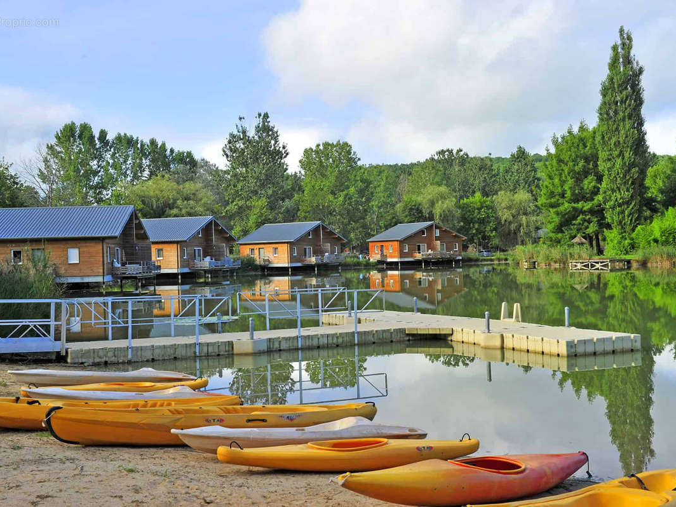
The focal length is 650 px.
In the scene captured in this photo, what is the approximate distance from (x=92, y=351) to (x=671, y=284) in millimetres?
31159

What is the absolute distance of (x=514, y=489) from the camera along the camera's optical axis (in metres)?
6.03

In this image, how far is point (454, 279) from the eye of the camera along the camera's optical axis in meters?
45.1

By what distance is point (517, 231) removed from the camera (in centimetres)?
7824

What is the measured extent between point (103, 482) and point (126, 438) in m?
1.73

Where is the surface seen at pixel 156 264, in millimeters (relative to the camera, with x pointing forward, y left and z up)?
(47539, 13344, -819)

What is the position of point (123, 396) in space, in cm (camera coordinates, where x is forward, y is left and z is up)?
(912, 303, -201)

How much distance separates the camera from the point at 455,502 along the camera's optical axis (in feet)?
19.3

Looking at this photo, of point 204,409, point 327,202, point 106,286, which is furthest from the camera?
point 327,202

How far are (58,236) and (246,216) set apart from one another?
1499 inches

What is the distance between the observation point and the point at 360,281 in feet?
144

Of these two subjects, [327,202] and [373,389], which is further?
[327,202]

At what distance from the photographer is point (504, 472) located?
6.08 m

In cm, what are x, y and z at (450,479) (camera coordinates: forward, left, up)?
(587, -102, -204)

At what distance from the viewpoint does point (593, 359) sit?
1449 centimetres

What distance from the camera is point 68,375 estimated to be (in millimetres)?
10752

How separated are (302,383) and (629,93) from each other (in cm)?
5232

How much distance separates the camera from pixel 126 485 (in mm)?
5744

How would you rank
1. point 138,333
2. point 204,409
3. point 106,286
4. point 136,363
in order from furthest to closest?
1. point 106,286
2. point 138,333
3. point 136,363
4. point 204,409

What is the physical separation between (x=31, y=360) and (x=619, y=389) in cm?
1193

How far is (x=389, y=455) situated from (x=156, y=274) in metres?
42.0

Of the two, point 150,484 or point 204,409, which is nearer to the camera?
point 150,484

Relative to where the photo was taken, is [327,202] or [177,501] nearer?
[177,501]
